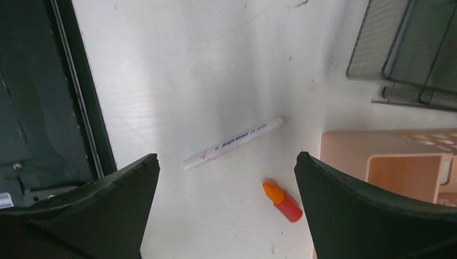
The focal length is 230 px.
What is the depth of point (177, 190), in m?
0.276
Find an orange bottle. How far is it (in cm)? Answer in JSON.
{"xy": [286, 206], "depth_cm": 26.8}
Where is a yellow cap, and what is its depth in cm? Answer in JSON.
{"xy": [273, 191], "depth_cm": 26.7}
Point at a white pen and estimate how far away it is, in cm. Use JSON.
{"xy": [253, 133], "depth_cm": 26.1}
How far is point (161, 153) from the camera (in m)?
0.267
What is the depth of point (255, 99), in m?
0.260
